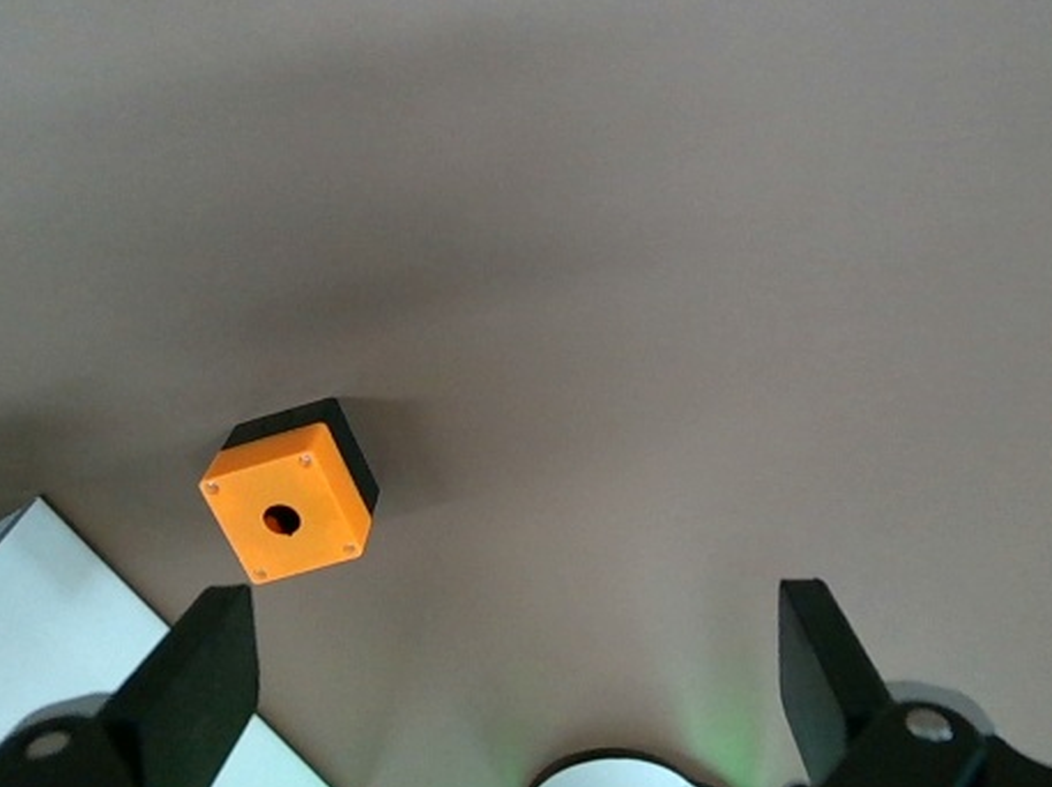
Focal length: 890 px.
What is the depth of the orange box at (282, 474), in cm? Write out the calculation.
Actual span: about 10.0 cm
Edge pixels: (257, 419), (324, 565)
Span in pixels = sqrt((324 - 257)^2 + (565 - 419)^2) = 161 px
Distance = focal length * actual span / span in pixels = 890 * 10.0 / 161 = 55.3 cm
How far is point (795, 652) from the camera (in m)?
0.145
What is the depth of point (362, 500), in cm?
55.0
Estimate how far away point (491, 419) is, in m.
0.571
